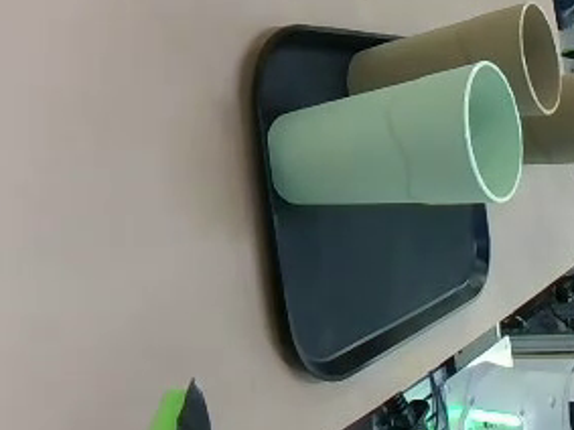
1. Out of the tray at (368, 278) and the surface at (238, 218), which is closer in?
the surface at (238, 218)
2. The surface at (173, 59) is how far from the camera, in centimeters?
44.6cm
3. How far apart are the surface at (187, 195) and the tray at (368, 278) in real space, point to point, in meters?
0.203m
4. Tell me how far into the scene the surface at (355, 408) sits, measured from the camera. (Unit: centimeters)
57.2cm
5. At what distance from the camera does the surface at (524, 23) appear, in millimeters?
516mm
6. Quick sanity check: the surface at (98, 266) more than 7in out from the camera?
yep
